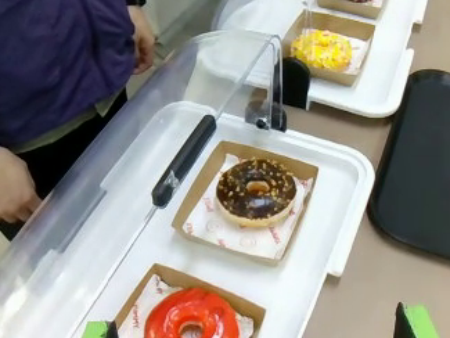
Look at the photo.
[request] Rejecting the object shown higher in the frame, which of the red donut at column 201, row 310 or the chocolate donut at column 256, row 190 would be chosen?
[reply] the red donut
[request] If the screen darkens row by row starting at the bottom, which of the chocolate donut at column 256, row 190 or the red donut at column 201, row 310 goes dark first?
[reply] the red donut
